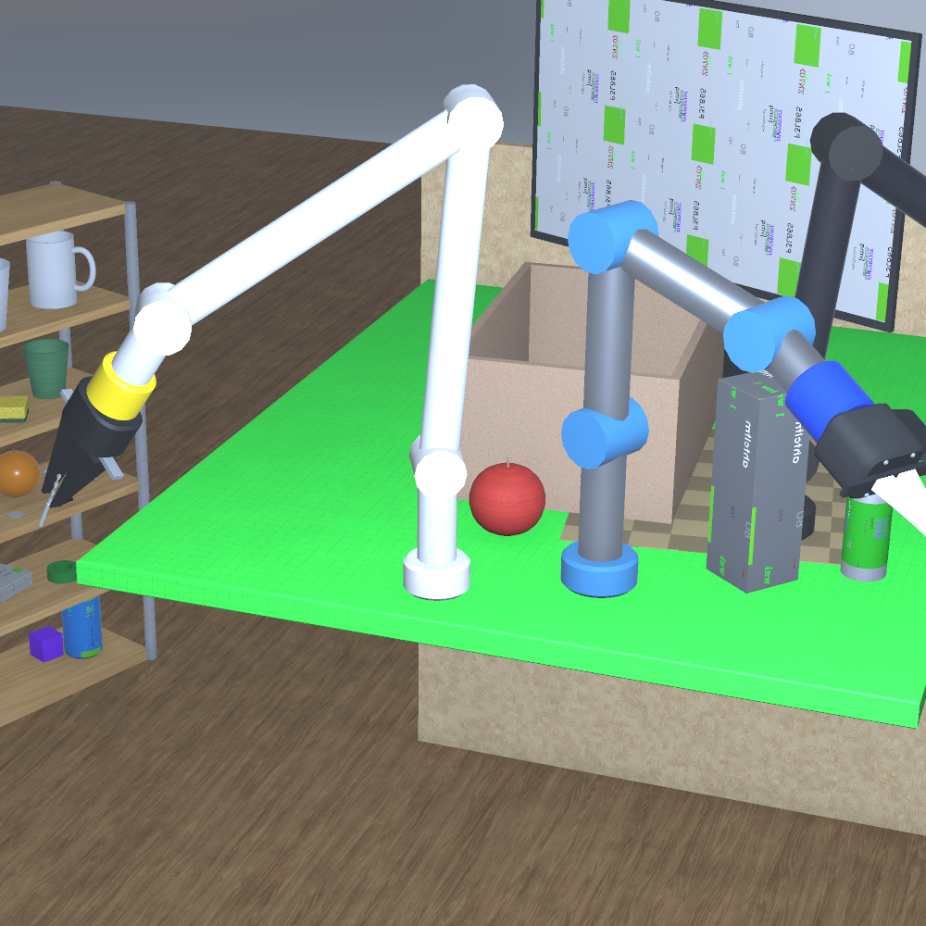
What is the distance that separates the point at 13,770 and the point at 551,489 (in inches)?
54.59

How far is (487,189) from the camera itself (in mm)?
3083

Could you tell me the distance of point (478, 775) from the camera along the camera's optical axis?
3.371m

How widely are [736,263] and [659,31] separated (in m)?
0.319

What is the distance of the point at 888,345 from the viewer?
2905 mm

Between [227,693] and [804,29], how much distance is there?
5.303ft

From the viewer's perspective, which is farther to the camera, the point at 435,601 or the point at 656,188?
the point at 656,188

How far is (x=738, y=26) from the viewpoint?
2651mm

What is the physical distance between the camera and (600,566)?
7.028 ft

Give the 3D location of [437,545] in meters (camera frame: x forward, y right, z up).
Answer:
(2.131, -0.026, -0.084)

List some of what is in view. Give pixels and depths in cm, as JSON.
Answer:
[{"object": "monitor", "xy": [719, 133], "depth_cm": 271.6}]

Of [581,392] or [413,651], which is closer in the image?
[581,392]

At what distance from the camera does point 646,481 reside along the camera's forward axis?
2.316m

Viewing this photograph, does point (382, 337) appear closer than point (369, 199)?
No

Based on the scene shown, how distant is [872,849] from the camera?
3.185 metres

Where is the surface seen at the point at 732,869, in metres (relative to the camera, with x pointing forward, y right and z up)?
(3.131, 0.403, -0.606)

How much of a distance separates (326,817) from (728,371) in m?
0.998

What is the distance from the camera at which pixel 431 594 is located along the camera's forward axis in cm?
213.6
